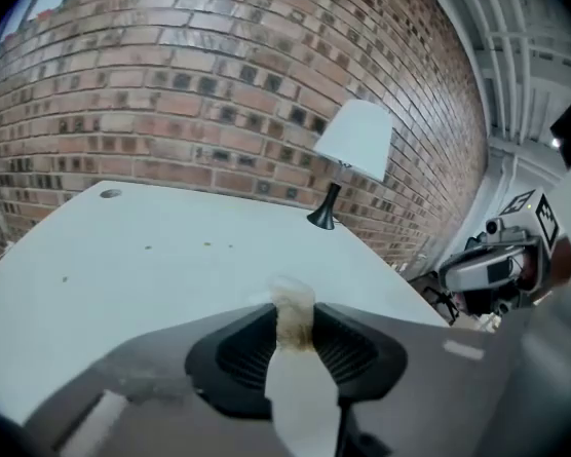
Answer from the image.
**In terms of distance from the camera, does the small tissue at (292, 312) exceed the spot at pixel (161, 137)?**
nope

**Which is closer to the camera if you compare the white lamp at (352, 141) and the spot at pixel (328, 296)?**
the spot at pixel (328, 296)

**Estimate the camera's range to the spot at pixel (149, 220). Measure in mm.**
around 239mm

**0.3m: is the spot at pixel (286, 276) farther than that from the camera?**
nope

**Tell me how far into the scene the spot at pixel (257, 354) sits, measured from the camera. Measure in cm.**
around 7.2cm

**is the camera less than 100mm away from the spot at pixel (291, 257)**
nope

